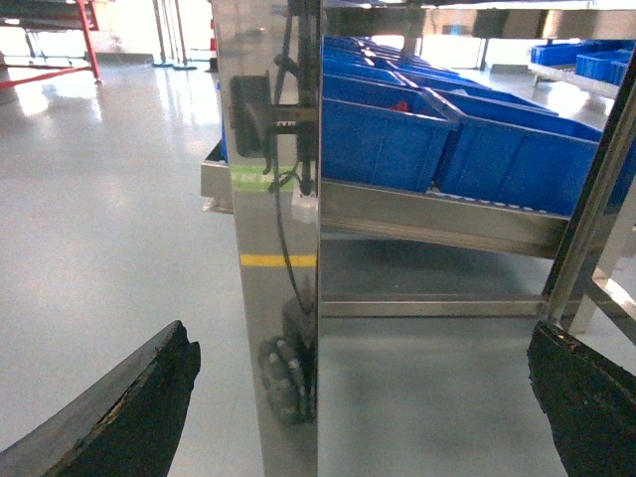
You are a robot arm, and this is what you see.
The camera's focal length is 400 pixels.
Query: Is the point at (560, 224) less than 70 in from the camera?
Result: yes
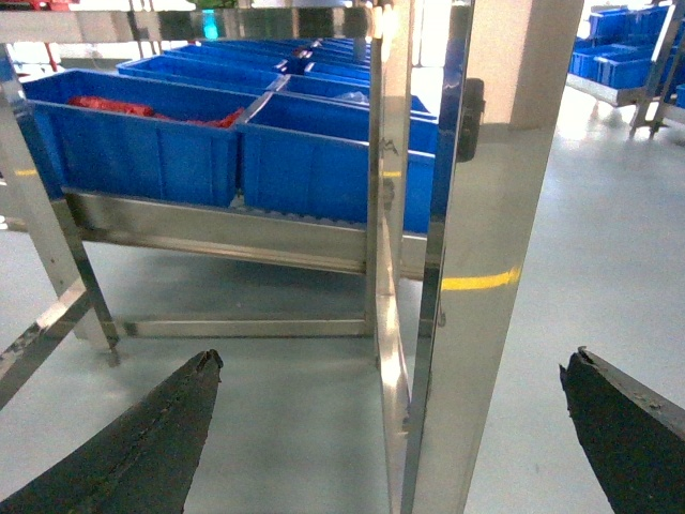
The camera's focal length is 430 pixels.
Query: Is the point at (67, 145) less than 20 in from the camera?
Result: no
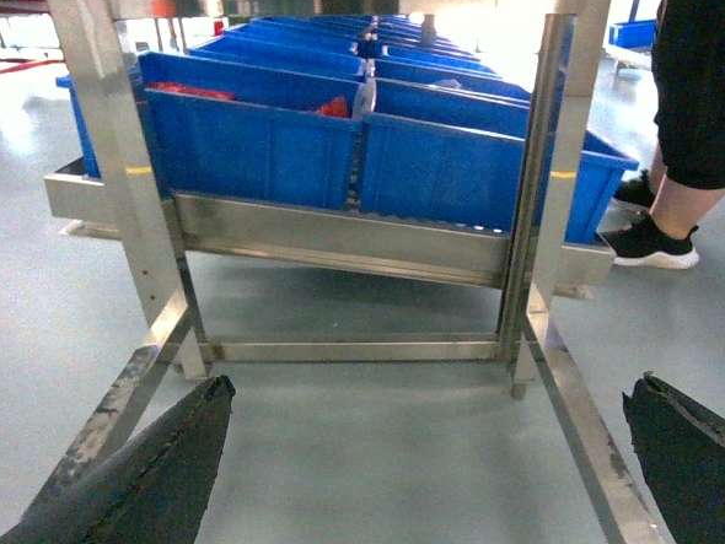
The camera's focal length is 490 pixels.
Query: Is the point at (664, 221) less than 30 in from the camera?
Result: no
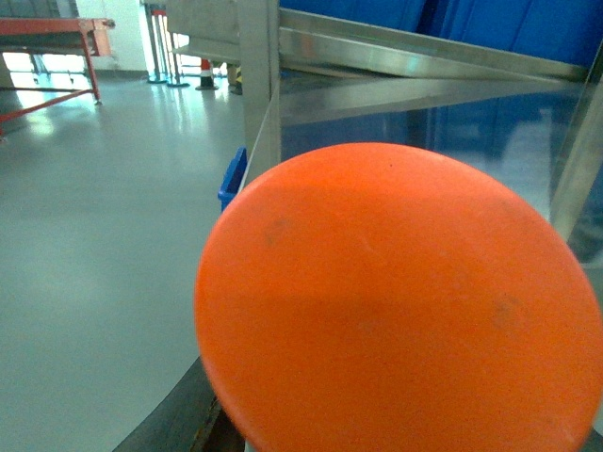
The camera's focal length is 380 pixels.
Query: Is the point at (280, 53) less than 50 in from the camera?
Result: yes
